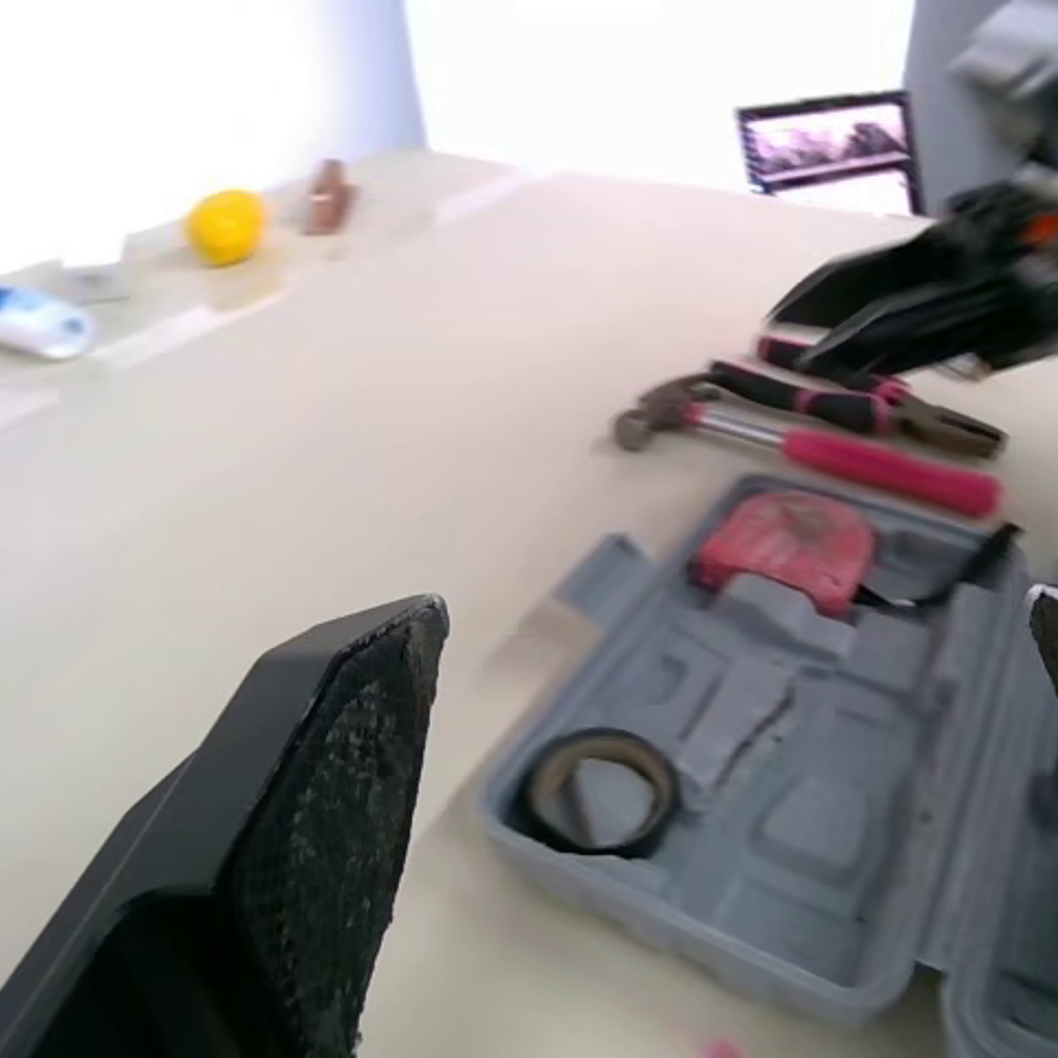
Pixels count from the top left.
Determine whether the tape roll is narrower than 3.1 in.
Yes.
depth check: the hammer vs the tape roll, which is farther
The hammer.
